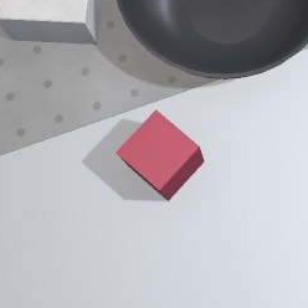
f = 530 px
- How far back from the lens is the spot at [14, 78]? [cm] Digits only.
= 48.9
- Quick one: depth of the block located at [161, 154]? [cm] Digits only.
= 40.2
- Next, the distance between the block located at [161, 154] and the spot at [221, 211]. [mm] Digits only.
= 72
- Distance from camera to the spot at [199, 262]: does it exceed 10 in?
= Yes.
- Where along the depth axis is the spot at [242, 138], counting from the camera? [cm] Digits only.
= 44.1
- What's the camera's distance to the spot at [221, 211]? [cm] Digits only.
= 42.7
